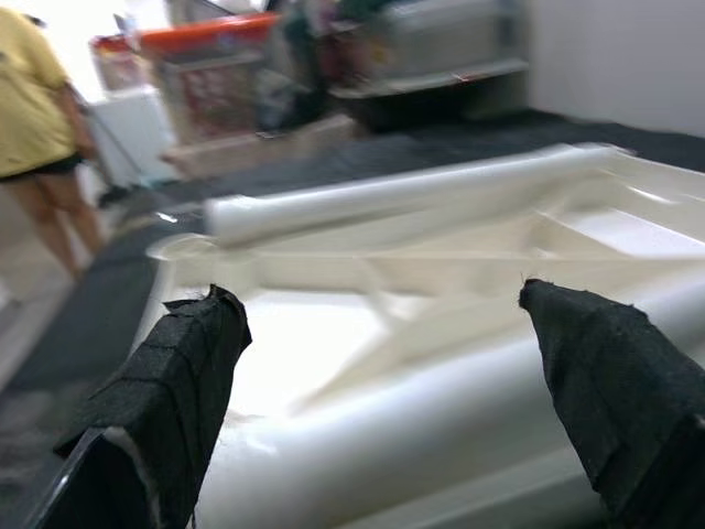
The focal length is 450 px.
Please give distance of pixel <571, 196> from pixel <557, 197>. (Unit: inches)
Roughly 0.7 in.

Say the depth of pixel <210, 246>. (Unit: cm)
Roughly 45.6 cm.

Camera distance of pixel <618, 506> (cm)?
Roughly 7.0 cm.

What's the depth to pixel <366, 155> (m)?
Roughly 0.830 m.

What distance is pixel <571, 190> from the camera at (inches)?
Roughly 19.2 in.

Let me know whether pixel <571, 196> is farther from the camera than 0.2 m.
Yes.

